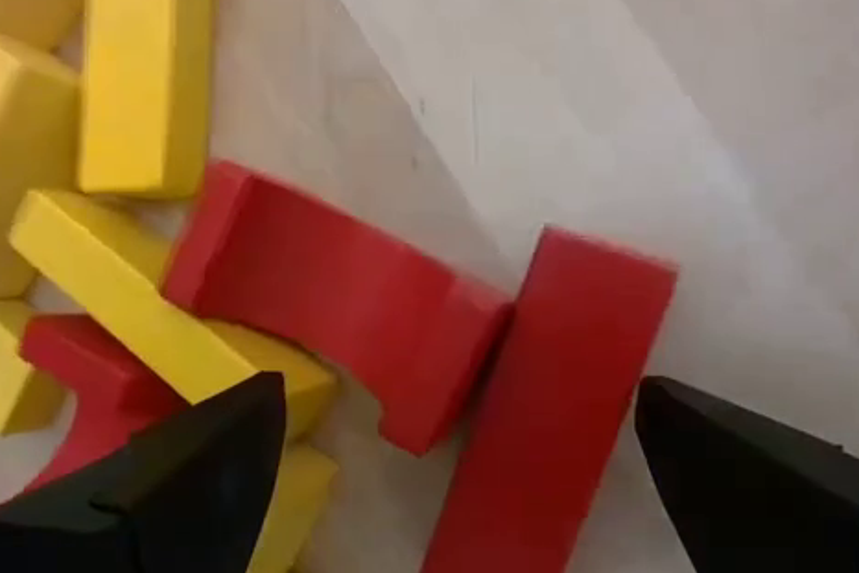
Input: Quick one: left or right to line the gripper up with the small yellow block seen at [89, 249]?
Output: left
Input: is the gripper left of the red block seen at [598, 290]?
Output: yep
